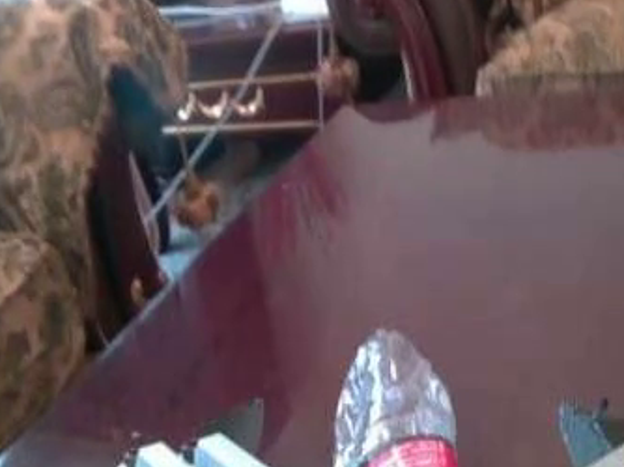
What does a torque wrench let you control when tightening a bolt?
How much torque is applied

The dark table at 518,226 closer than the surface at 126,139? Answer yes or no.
yes

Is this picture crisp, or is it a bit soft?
Soft and blurry

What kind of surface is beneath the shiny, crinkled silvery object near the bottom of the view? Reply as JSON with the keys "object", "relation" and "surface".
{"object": "shiny crinkled silvery object", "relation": "above", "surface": "glossy dark reddish tabletop"}

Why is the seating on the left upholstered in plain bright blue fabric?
It isn't plain bright blue; the fabric is patterned in tan and brownish tones.

